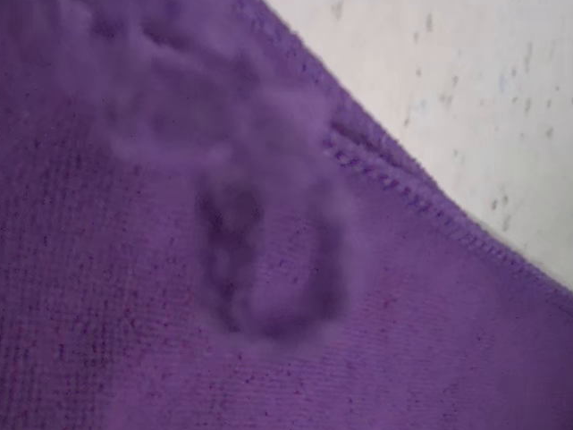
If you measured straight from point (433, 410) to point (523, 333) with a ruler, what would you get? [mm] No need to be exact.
about 38 millimeters

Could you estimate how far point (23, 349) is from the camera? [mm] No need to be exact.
about 70 millimeters

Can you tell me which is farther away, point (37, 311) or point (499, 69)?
point (499, 69)

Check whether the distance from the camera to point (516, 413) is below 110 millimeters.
no

